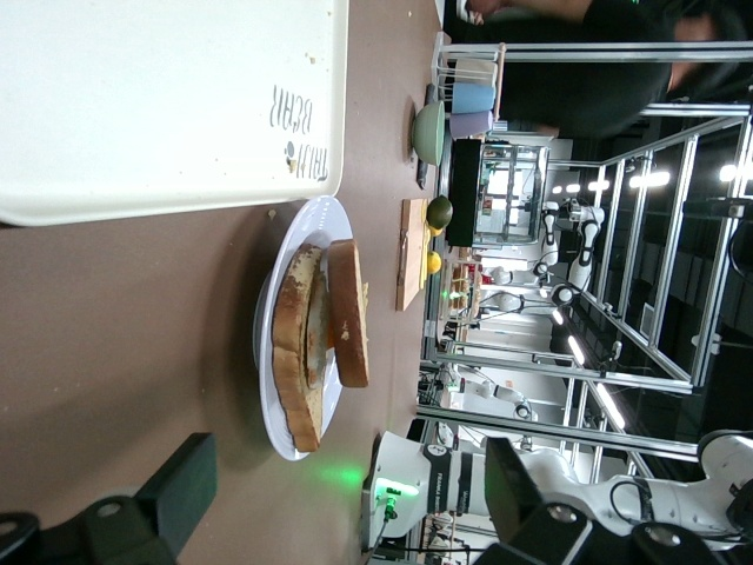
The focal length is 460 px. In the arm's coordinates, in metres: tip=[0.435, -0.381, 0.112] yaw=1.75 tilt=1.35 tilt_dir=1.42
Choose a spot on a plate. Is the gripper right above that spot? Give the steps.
Plate: at (320, 224)
Going straight down, the gripper lands at: (73, 414)
Offset right in the picture ≈ 0.227 m
Offset up in the picture ≈ 0.020 m
Picture right, in the arm's axes = (cos(yaw), sin(yaw)) = (cos(1.75), sin(1.75)) = (-0.178, 0.984)
Picture up, in the arm's axes = (-sin(yaw), cos(yaw)) = (-0.984, -0.178)
Move = offset right · picture right + offset up · picture up = 0.227 · (-0.178, 0.984) + 0.020 · (-0.984, -0.178) = (-0.060, 0.220) m
Goal = tip + move = (0.435, -0.381) + (-0.060, 0.220) = (0.375, -0.161) m
Distance to move = √((-0.060)² + 0.220²) = 0.228 m
Lined up (within 0.02 m)? 0.228 ≥ 0.02, so no
